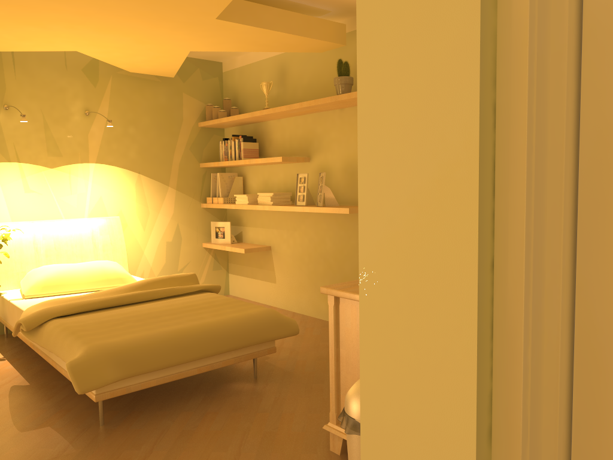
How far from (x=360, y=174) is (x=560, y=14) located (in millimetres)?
547

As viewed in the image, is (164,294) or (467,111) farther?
(164,294)

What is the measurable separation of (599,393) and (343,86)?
10.0ft

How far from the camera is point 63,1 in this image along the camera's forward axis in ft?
9.37

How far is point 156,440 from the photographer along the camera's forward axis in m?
2.42

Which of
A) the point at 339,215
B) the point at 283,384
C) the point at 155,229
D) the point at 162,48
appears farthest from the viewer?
the point at 155,229

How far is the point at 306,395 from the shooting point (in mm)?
2901

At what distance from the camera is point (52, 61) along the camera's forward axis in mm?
4368

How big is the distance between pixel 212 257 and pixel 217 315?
2533 mm

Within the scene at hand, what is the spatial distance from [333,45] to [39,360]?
9.85 ft

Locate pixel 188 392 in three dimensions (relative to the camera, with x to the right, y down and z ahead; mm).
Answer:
(-662, 911, 2974)

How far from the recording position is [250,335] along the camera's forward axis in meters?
2.92

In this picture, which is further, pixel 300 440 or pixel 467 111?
pixel 300 440

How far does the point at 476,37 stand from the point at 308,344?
3034 millimetres

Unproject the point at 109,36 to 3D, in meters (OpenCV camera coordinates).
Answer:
(-1.32, -1.29, 3.54)

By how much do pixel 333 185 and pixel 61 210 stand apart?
229cm

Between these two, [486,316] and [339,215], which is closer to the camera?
[486,316]

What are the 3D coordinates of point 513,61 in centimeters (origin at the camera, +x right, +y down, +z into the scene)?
(42, -34, 107)

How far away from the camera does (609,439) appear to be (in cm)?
111

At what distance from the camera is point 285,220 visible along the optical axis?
4.80 metres

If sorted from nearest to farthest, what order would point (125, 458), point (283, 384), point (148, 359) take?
1. point (125, 458)
2. point (148, 359)
3. point (283, 384)

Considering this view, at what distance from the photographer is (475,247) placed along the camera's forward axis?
3.63 ft

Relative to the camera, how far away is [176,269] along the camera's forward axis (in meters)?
5.19
